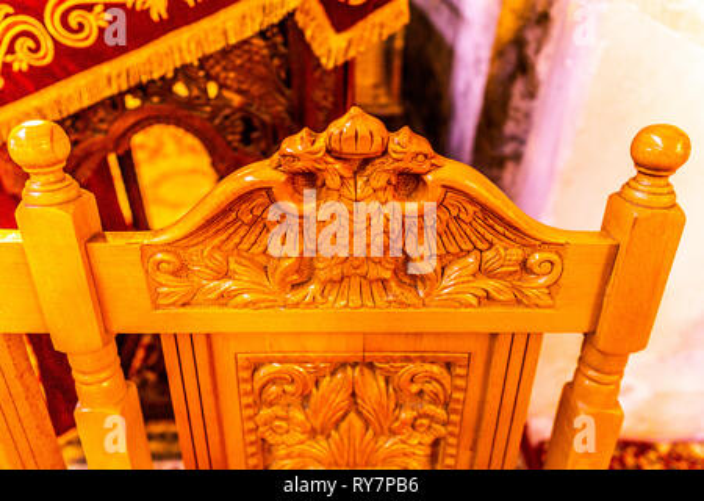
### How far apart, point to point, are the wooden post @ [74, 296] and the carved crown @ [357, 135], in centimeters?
34.4 centimeters

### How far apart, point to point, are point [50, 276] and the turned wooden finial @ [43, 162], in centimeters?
12.9 centimeters

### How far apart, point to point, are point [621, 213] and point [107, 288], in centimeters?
54.3 centimeters

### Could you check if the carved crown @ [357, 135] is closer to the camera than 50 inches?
Yep

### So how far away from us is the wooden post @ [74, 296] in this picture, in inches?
31.8 inches

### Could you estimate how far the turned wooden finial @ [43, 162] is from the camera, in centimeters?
73.0 centimeters

